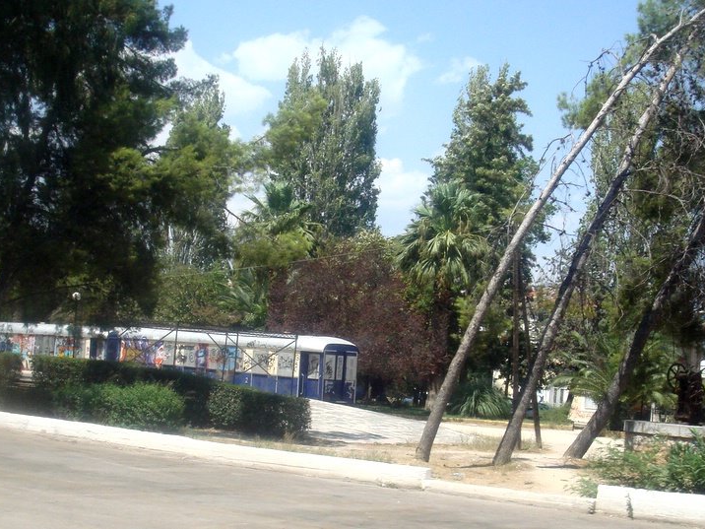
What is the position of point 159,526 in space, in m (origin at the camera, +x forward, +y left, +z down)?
(8.28, 1.76, 2.39)

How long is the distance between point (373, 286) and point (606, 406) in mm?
25451

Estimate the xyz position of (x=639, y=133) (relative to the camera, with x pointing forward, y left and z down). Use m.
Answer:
(17.17, -5.37, -2.45)

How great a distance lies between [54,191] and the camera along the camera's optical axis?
21.1 m

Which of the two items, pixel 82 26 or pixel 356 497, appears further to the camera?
pixel 82 26

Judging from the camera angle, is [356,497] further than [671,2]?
No

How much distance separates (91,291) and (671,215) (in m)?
14.0

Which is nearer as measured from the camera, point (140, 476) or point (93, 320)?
point (140, 476)

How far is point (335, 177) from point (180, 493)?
45.8 m

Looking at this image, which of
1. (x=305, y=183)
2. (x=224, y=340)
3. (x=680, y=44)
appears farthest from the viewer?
(x=305, y=183)

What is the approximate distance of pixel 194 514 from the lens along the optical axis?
901cm

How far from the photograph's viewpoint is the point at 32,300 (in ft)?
75.7

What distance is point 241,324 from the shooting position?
48.7 m

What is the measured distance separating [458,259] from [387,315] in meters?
4.22

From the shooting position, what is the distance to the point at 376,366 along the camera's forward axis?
41.8 m

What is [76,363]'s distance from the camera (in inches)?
990

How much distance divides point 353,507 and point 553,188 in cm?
840

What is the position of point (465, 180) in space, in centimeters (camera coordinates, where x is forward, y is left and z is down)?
(4787, -590, -438)

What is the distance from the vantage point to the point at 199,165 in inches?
822

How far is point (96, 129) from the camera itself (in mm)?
20625

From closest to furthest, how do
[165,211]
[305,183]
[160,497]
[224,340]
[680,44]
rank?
[160,497], [680,44], [165,211], [224,340], [305,183]

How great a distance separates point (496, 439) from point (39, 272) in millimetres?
12841

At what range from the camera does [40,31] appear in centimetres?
2046
